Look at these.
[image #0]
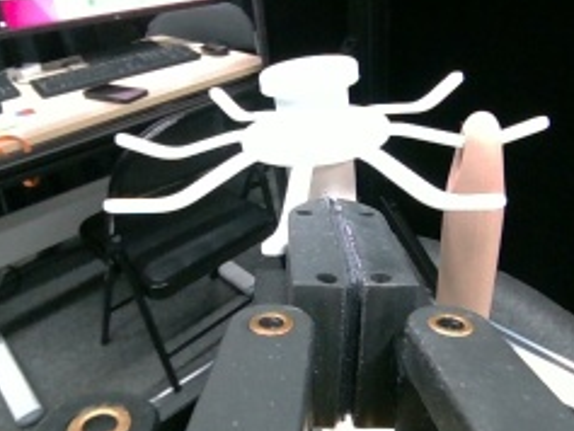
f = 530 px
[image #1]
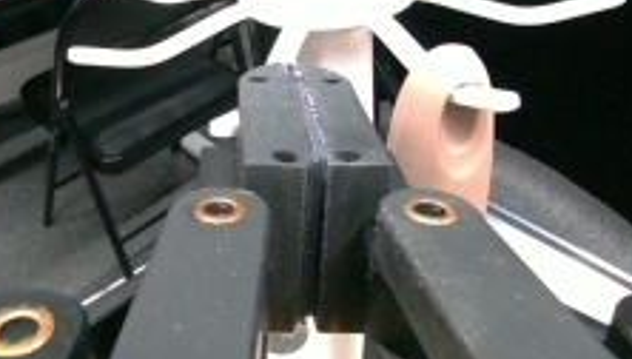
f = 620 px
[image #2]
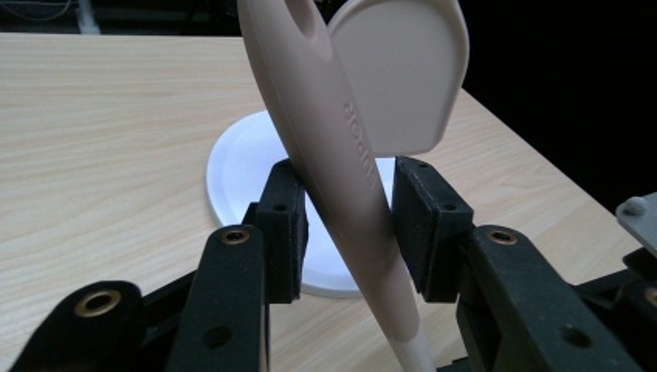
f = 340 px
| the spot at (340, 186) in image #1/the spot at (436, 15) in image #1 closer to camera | spot at (340, 186) in image #1 |
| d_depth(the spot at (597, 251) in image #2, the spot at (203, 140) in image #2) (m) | 0.07 |
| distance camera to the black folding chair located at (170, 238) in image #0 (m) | 1.31 |
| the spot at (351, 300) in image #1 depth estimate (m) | 0.09 |
